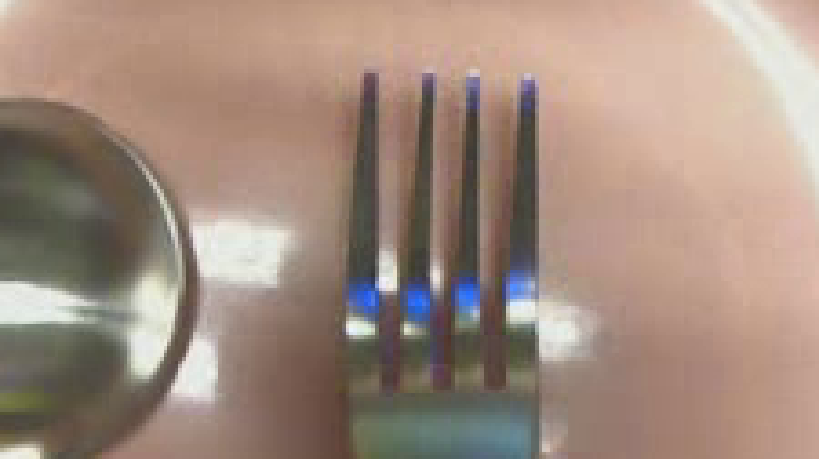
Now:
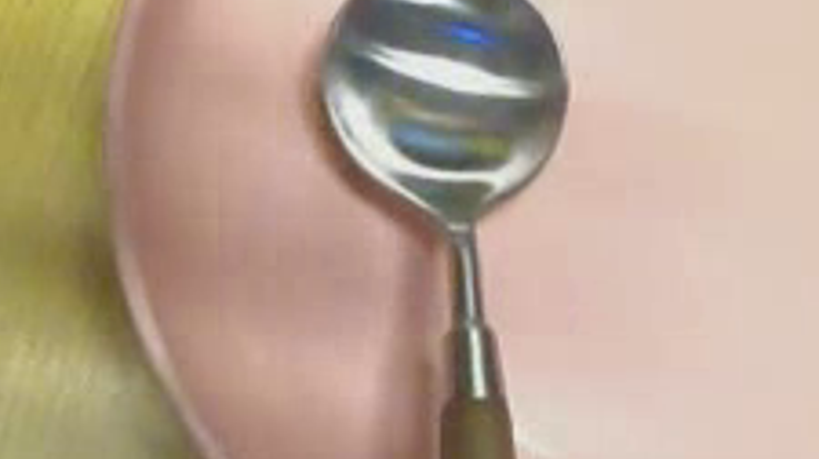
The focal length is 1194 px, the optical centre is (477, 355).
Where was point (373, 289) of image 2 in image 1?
out of view
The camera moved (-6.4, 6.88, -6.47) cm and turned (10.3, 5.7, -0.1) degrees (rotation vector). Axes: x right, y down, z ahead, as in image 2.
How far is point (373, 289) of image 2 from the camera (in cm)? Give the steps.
Match in image 1: out of view, so can't triangulate
Estimated depth: about 19.3 cm
